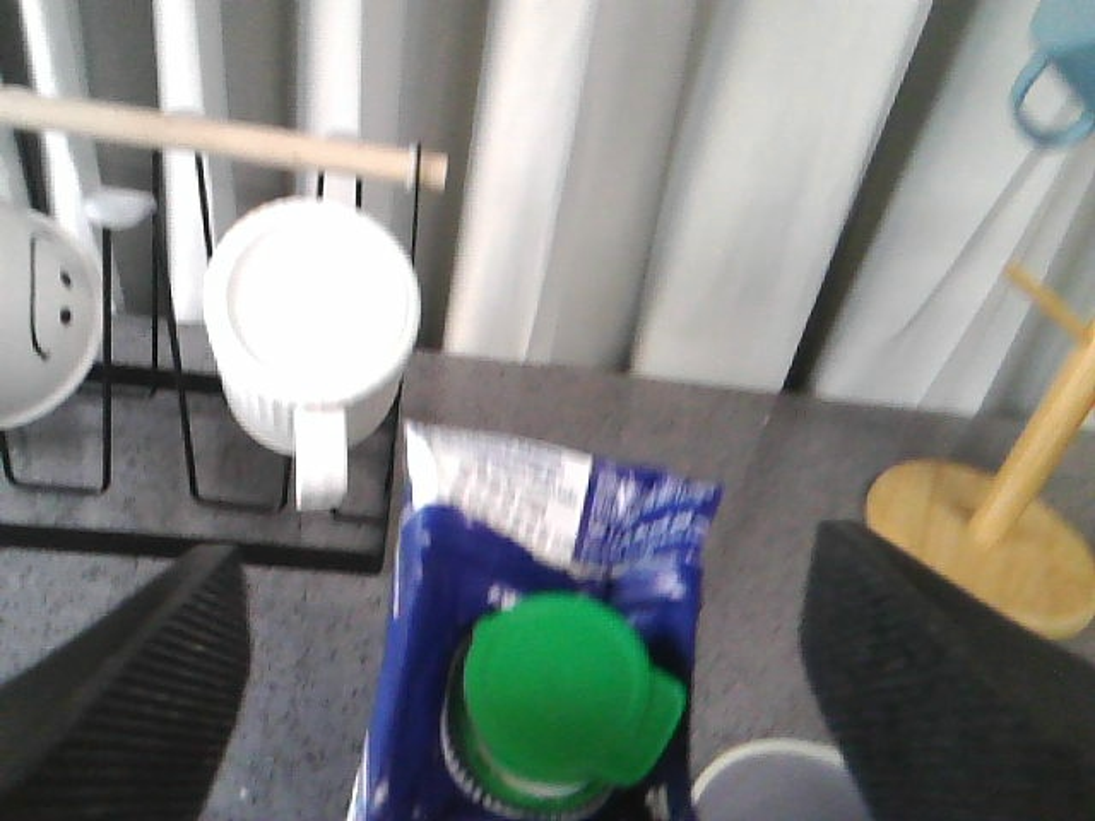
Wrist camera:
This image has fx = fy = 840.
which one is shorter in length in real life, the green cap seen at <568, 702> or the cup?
the green cap

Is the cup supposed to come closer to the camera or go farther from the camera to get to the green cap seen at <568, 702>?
closer

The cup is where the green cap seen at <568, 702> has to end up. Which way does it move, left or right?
left

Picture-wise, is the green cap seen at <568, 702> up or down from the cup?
down

